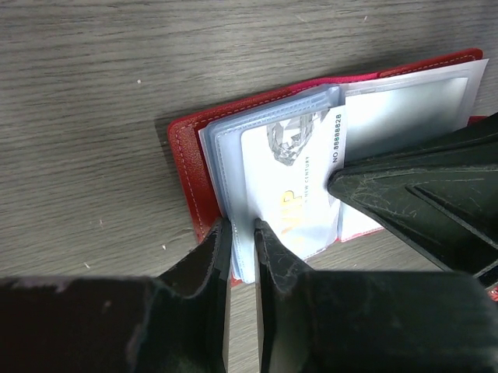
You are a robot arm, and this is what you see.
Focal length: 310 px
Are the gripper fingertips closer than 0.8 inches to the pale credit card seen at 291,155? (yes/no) no
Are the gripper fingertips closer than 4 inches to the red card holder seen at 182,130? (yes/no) yes
